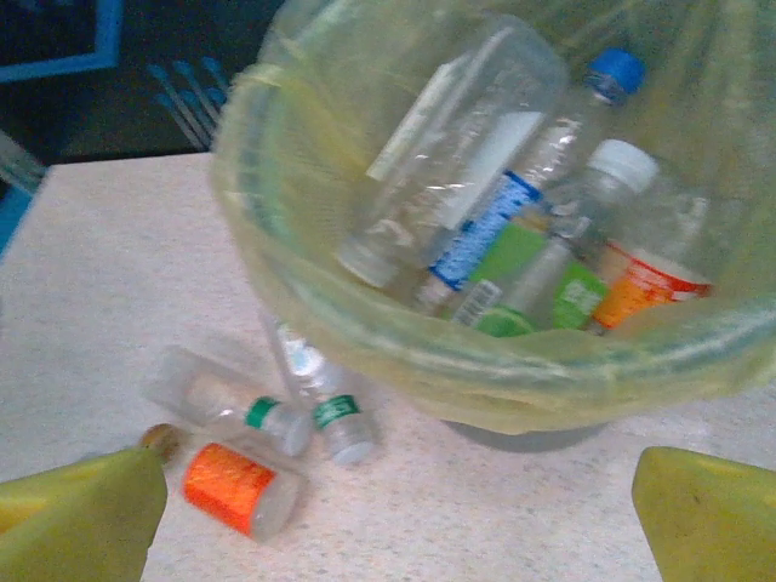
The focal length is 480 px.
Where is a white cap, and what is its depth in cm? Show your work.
Position in the image: (618, 158)
Edge pixels: (596, 148), (653, 179)
Size in the image = sqrt((653 - 596)**2 + (179 - 148)**2) = 65 px
Actual size ~ 3.3 cm
Depth = focal length * actual size / size in the image = 480 * 3.3 / 65 = 24.4 cm
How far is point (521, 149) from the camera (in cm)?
28.1
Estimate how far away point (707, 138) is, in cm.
26.4
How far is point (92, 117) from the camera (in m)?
0.640
